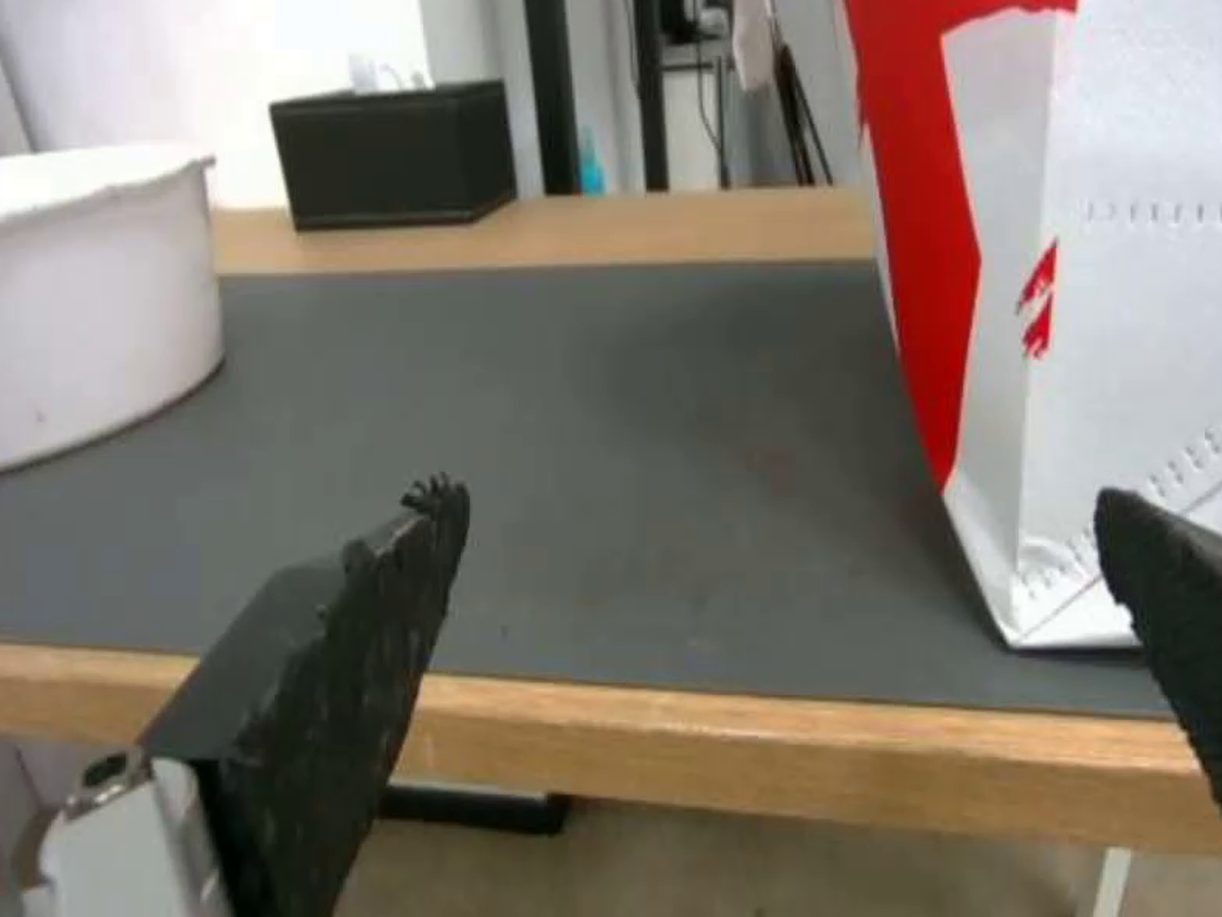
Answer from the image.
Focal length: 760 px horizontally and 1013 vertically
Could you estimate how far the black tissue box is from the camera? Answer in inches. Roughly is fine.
Approx. 29 inches.
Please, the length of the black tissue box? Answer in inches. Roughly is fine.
Approx. 9 inches.
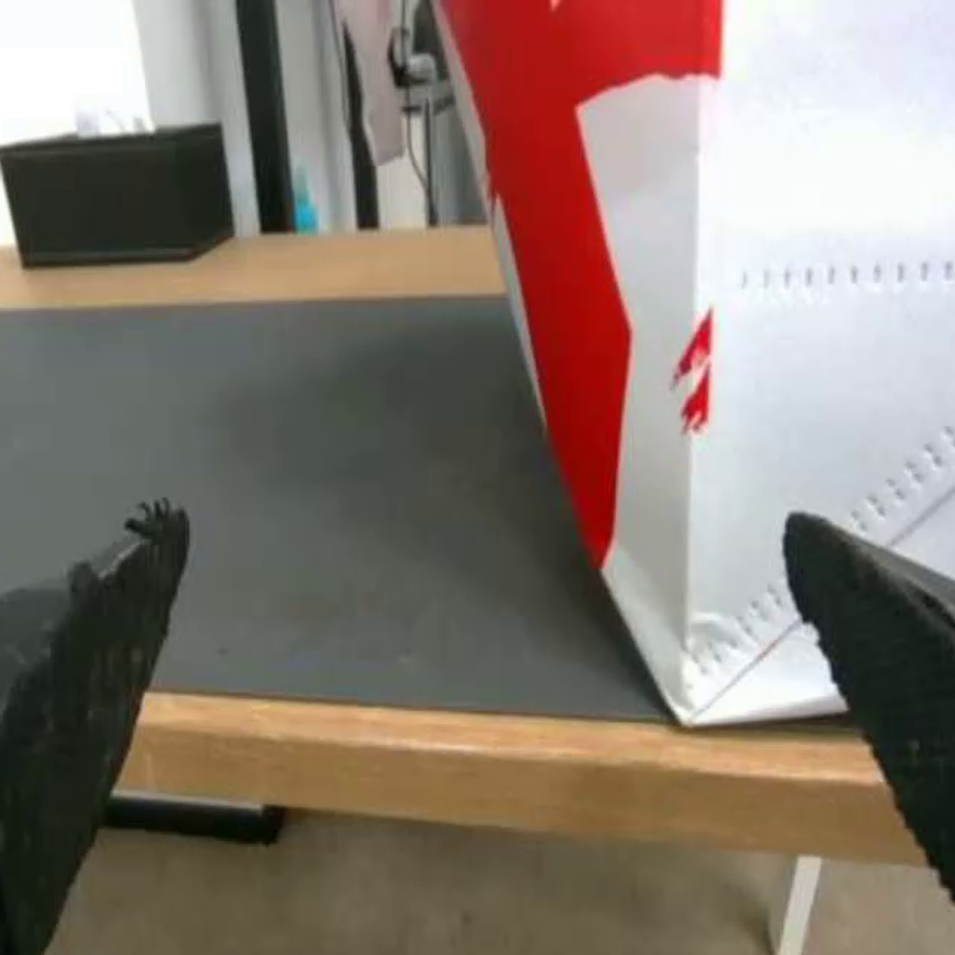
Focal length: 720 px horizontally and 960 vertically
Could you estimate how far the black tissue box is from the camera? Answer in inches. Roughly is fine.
Approx. 29 inches.
